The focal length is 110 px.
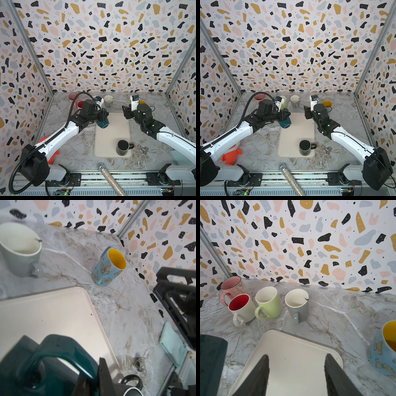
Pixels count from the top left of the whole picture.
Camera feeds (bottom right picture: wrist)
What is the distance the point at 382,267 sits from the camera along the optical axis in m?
0.41

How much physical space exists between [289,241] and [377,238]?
0.32 meters

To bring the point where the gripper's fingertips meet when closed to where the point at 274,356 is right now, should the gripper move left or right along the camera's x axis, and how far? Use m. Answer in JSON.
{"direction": "left", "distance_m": 0.076}

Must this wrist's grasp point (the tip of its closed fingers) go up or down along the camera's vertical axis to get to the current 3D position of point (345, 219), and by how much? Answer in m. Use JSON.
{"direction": "up", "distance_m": 0.288}

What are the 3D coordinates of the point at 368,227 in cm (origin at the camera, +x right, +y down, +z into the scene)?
(22.7, -21.0, 35.3)

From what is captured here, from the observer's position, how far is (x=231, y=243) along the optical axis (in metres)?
0.57

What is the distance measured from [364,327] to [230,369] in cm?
45.4

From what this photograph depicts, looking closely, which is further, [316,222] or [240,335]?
[240,335]

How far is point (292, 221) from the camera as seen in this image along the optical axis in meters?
0.41

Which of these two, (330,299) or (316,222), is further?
(330,299)

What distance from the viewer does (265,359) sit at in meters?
0.09

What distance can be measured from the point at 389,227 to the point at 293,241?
324mm

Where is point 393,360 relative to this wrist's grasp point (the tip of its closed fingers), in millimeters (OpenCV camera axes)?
(191, 67, 128)

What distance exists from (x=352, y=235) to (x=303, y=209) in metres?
0.19

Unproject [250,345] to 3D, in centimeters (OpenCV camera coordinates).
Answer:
(-16.8, 15.6, 39.0)

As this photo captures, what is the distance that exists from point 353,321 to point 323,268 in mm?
244

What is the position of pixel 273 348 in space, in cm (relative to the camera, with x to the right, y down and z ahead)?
(-8.1, 15.7, 36.5)

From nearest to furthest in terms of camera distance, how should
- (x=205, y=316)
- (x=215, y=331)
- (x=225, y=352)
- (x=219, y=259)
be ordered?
(x=225, y=352) → (x=215, y=331) → (x=205, y=316) → (x=219, y=259)

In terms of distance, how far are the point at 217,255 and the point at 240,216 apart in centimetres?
31.8

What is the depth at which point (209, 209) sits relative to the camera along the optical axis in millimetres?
483

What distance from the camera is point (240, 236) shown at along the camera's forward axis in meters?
0.53

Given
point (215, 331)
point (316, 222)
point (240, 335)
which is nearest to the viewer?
point (316, 222)

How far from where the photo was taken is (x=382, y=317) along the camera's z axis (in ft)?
1.27

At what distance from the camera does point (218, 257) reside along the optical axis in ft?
2.17

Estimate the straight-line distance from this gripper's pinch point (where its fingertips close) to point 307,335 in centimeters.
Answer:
29.7

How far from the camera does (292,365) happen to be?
0.33 m

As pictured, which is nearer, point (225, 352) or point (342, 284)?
point (225, 352)
